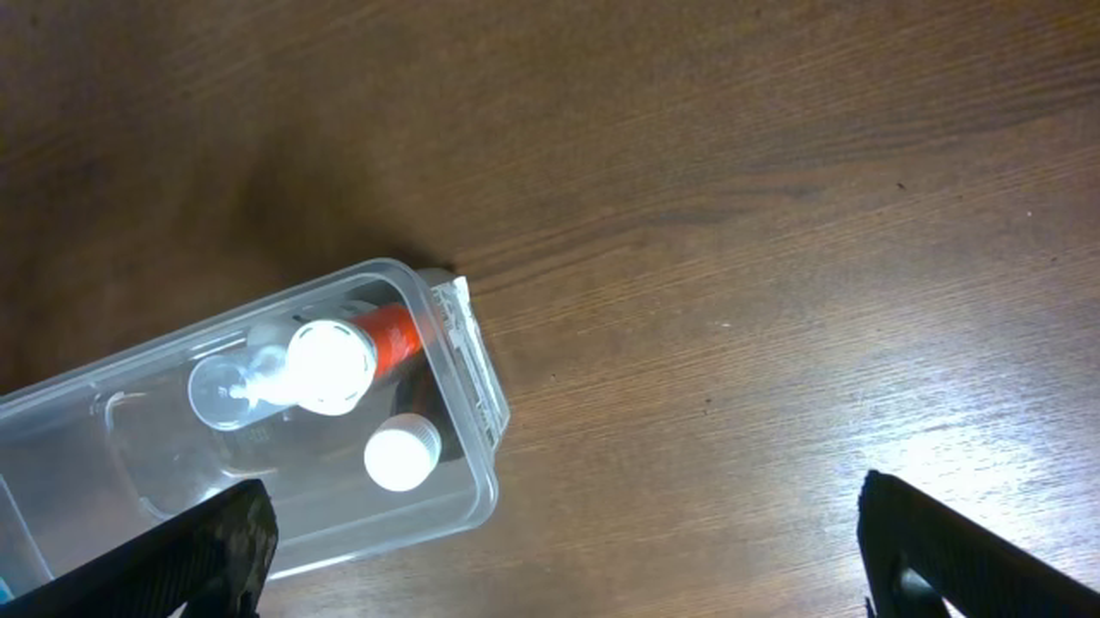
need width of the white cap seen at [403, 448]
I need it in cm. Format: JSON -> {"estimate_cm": 3.5}
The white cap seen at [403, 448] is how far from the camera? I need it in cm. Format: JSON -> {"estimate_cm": 24.2}
